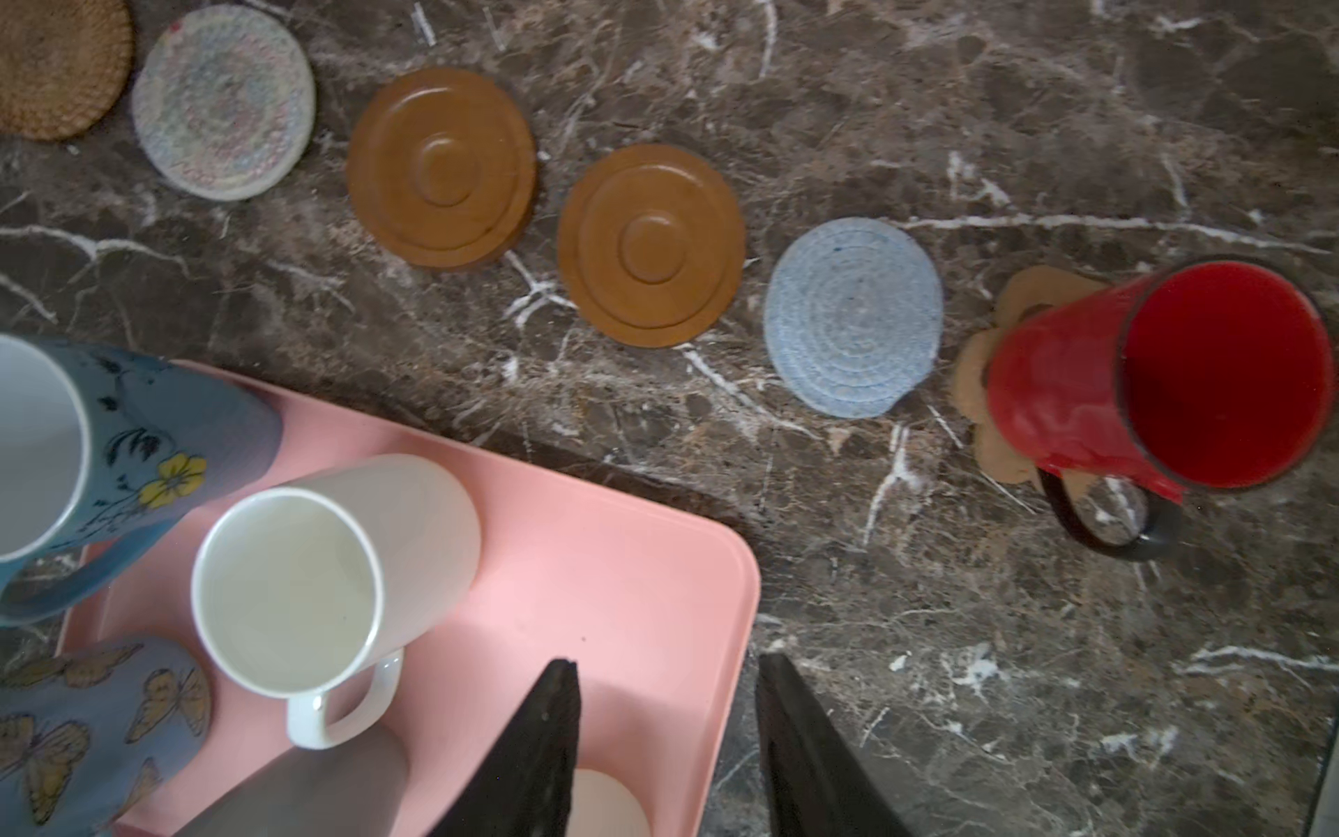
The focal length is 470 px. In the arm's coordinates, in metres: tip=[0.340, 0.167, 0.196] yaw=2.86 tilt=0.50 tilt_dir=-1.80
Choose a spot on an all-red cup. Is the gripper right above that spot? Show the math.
All-red cup: pixel (1158, 376)
Where the gripper would land: (672, 519)
Offset right in the picture: about 0.253 m
Offset up in the picture: about 0.074 m
Picture right, in the arm's axes = (cos(yaw), sin(yaw)) = (cos(2.86), sin(2.86)) = (-0.961, 0.278)
Picture up, in the arm's axes = (-sin(yaw), cos(yaw)) = (-0.278, -0.961)
Move = offset right * picture right + offset up * picture up = 0.253 * (-0.961, 0.278) + 0.074 * (-0.278, -0.961) = (-0.264, -0.001) m
New position = tip + move = (0.340, 0.167) + (-0.264, -0.001) = (0.076, 0.166) m
Distance to move = sqrt((-0.264)^2 + (-0.001)^2) = 0.264 m
Lined up (within 0.02 m)? 0.264 >= 0.02, so no
